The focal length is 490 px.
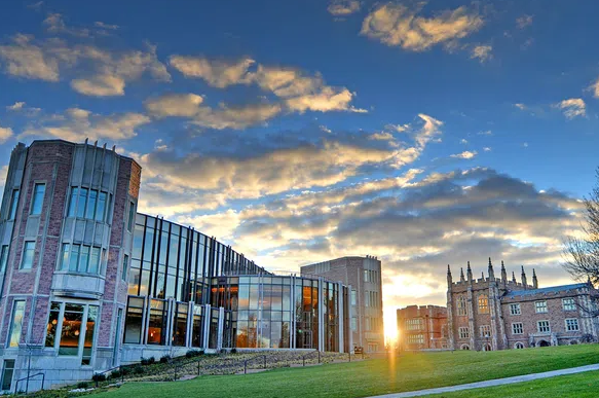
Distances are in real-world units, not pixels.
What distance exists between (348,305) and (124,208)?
39575 millimetres

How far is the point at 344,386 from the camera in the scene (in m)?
19.6

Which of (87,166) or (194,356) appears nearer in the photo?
(87,166)

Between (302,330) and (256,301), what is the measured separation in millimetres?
6898

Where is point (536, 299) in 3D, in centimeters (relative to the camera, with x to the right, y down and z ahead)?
(3512, 1495, 7238)

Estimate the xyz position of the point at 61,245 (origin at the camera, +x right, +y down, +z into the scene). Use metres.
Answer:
(-17.62, 3.44, 36.19)

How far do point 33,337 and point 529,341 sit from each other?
65.8 metres

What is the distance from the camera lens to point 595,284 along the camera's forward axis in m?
27.1

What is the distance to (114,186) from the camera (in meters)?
39.5

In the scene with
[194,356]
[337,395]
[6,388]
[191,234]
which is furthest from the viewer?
[191,234]

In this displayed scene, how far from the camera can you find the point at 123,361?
136ft

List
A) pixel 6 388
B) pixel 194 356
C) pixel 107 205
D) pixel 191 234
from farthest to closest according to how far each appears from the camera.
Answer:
pixel 191 234, pixel 194 356, pixel 107 205, pixel 6 388

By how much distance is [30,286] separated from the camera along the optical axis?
1377 inches

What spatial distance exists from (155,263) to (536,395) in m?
46.2

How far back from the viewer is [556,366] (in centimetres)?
2168

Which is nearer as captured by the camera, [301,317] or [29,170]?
[29,170]

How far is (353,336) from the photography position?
7861 cm

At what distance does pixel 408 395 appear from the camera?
16.4 m

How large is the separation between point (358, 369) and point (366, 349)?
54.0 m

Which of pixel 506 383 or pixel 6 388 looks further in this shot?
pixel 6 388

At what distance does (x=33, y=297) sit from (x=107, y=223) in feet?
24.1

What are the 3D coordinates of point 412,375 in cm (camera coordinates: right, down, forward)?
(516, 808, 2223)

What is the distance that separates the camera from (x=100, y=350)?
36.1m
